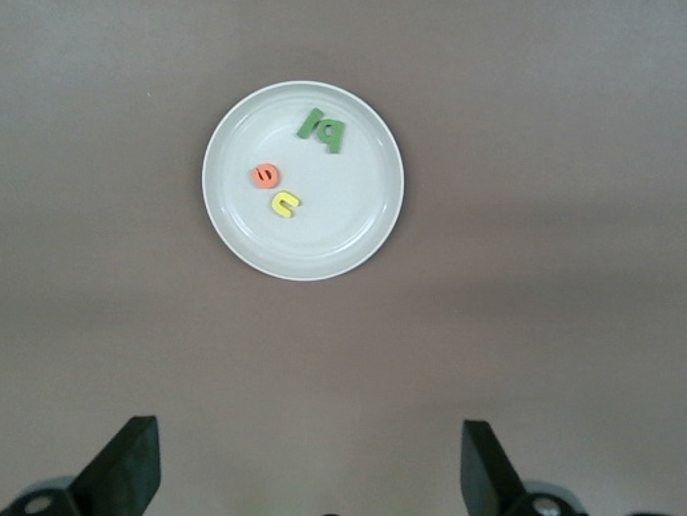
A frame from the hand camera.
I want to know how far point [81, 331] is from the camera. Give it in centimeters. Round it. 58 cm
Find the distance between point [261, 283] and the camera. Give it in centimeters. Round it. 57 cm
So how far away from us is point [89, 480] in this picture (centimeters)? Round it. 12 cm
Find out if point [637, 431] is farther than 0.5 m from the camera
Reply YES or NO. YES
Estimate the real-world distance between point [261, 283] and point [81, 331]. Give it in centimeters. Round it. 21 cm
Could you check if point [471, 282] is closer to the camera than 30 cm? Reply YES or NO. NO
